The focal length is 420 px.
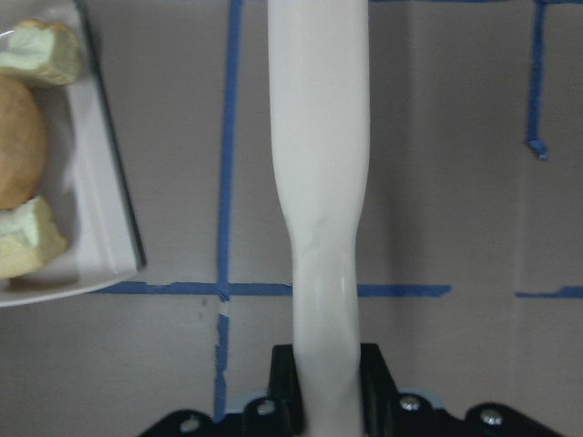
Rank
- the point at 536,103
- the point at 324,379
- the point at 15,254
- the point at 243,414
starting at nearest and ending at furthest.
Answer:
the point at 243,414
the point at 324,379
the point at 15,254
the point at 536,103

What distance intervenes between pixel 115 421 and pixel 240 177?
0.755ft

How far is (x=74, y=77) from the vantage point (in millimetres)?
334

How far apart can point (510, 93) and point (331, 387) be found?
30.8 centimetres

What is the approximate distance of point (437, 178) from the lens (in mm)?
348

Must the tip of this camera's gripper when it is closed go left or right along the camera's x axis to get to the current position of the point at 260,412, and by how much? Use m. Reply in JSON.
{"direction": "left", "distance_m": 0.020}

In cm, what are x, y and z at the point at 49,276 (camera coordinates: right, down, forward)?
(-20.1, 4.8, 34.9)

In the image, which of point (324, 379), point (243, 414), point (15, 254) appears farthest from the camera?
point (15, 254)

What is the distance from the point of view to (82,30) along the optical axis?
341 mm

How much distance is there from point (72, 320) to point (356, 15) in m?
0.33

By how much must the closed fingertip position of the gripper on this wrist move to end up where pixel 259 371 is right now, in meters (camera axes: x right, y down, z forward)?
(-0.040, 0.070, 0.192)

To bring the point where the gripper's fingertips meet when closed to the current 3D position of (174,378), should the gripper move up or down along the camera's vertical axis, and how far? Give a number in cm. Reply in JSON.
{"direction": "down", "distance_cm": 7.6}

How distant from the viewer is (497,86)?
0.35 m

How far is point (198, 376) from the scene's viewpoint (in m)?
0.35

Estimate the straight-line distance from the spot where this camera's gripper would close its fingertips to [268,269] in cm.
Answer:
19.3

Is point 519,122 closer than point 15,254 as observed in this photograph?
No

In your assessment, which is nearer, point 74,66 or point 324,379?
point 324,379

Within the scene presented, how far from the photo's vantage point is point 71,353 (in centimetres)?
35.2

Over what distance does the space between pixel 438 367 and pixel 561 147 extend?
0.21 m

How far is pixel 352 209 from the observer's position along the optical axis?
0.489ft

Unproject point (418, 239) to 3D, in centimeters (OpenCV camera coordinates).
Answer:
(10.3, 1.8, 34.9)

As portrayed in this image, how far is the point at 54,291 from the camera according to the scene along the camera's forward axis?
33.7 centimetres

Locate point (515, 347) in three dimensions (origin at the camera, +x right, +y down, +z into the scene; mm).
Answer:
(185, 108, 353)

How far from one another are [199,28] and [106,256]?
0.20 m

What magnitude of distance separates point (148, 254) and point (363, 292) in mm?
179

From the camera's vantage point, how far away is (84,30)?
34.1 centimetres

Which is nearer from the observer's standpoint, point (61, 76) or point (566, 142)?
point (61, 76)
